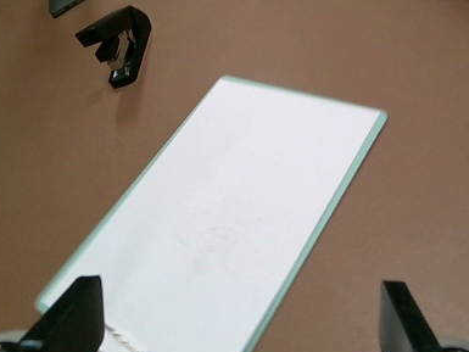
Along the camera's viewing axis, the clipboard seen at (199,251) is 41.1 centimeters out.
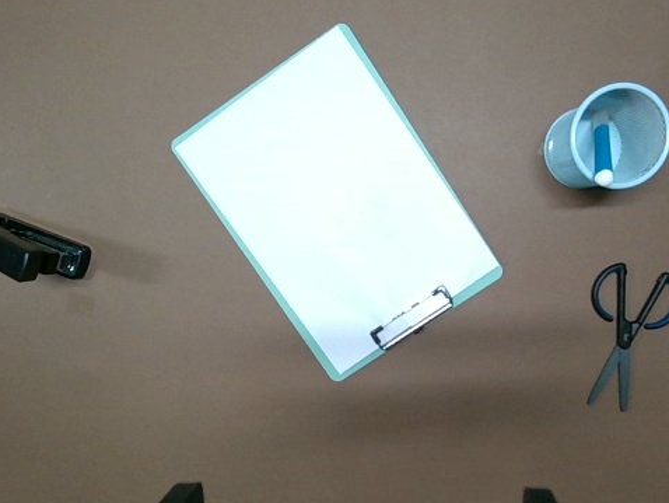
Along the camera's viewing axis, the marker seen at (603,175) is 45.6 centimeters out.
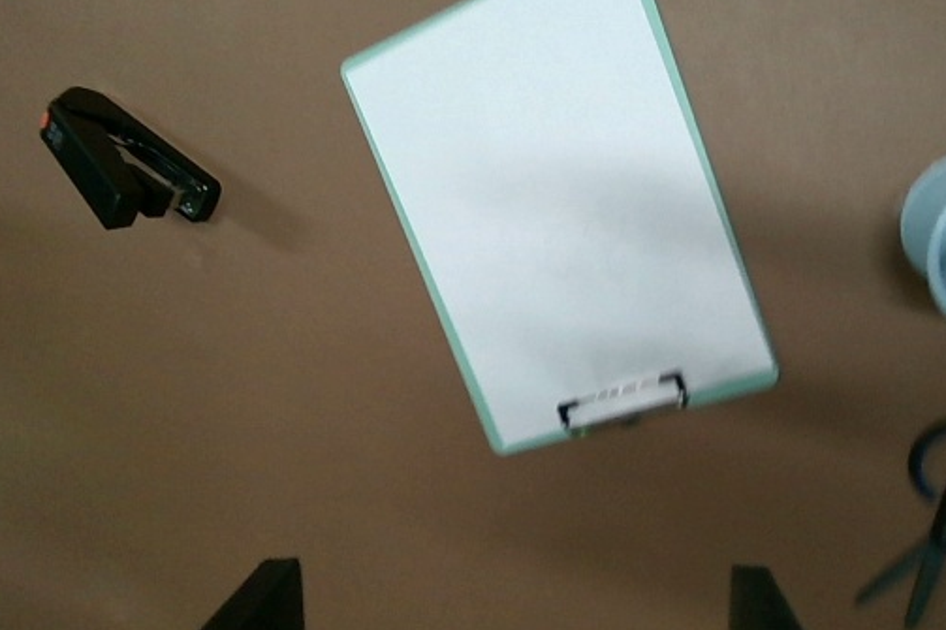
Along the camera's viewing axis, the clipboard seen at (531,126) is 49.0 centimeters out.
